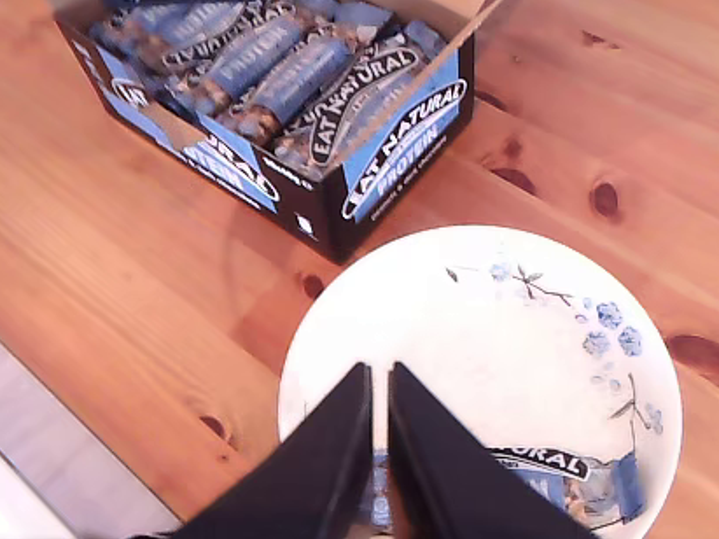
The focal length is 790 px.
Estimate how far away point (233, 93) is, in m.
0.494
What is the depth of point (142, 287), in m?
0.491
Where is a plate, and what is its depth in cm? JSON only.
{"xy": [460, 324], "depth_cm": 44.3}
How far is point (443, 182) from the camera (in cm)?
51.0
